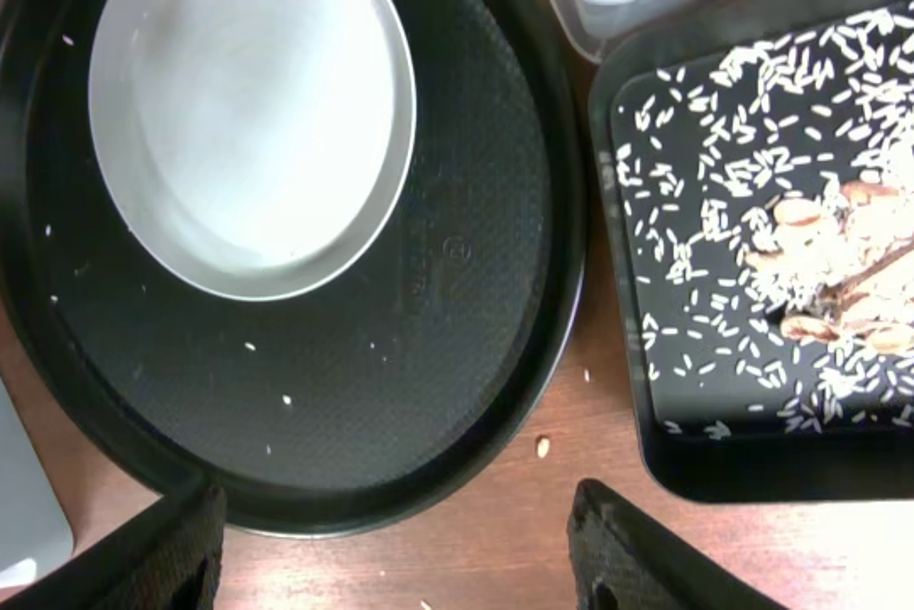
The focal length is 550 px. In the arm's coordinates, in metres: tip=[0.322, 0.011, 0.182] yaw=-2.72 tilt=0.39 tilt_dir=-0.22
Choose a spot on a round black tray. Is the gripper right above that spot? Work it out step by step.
Round black tray: pixel (407, 354)
Spot straight below the gripper: (513, 303)
Gap right in the image ≈ -0.055 m
Gap up in the image ≈ -0.032 m
Image right, in the arm's axes = (cos(yaw), sin(yaw)) = (cos(-2.72), sin(-2.72)) = (-0.912, -0.409)
Image up, in the arm's axes = (-sin(yaw), cos(yaw)) = (0.409, -0.912)
Move = gap right · image right + gap up · image up = -0.055 · (-0.912, -0.409) + (-0.032) · (0.409, -0.912) = (0.037, 0.052) m
New position = tip + move = (0.322, 0.011) + (0.037, 0.052) = (0.359, 0.063) m
Distance to move = √(0.037² + 0.052²) = 0.064 m
Lined up (within 0.02 m)? 0.064 ≥ 0.02, so no
